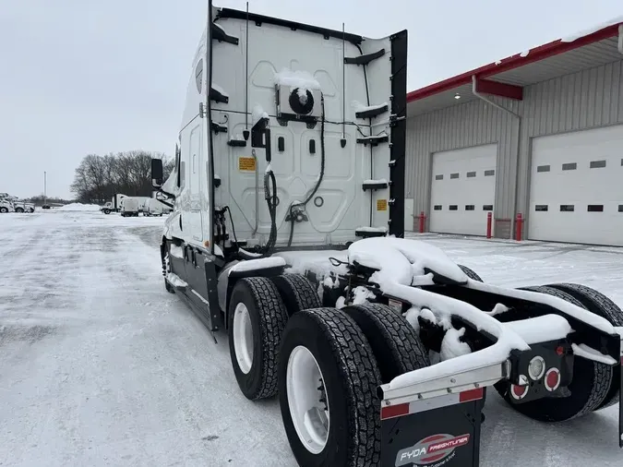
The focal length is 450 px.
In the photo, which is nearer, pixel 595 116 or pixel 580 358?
pixel 580 358

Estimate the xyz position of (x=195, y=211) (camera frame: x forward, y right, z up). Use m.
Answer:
(4.83, -1.26, 0.24)

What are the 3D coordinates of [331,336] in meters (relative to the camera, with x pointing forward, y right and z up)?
(2.10, 0.10, -0.49)

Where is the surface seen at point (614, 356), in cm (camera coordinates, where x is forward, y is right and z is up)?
(215, 146, -59)

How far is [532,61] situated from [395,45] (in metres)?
9.59

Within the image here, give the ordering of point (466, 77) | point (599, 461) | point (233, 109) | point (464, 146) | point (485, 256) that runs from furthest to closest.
point (464, 146) → point (466, 77) → point (485, 256) → point (233, 109) → point (599, 461)

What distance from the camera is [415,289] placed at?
2564mm

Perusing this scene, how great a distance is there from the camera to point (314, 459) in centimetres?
216

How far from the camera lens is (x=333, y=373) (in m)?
2.01

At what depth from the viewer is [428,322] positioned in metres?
2.42

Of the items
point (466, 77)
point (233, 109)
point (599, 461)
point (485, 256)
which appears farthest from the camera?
point (466, 77)

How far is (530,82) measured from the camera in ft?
46.9

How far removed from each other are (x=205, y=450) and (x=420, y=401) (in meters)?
1.39

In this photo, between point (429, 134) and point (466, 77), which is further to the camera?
point (429, 134)

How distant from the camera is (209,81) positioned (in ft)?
12.7

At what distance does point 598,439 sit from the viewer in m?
2.62

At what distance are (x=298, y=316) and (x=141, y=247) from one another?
42.7 feet

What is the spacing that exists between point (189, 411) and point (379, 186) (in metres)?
3.12

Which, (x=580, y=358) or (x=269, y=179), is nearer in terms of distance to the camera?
(x=580, y=358)

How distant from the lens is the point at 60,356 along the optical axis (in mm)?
4121

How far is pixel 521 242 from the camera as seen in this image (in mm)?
14188

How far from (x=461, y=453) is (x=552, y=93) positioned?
48.3 feet

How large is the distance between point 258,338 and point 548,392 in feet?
5.72
